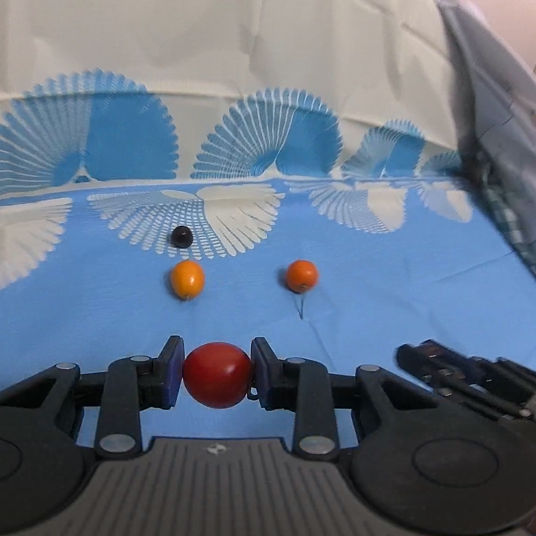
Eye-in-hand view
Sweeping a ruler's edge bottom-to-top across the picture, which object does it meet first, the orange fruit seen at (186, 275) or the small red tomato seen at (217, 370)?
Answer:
The small red tomato
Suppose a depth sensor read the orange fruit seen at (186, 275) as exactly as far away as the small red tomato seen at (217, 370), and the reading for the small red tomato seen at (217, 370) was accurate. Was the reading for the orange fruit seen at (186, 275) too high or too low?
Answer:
Too low
